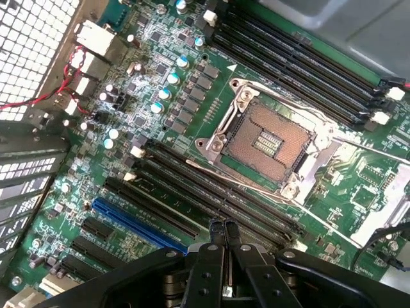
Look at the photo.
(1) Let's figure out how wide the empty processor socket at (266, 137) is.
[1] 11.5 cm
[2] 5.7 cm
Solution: [2] 5.7 cm
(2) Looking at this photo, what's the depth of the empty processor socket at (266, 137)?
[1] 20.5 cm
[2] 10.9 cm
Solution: [1] 20.5 cm
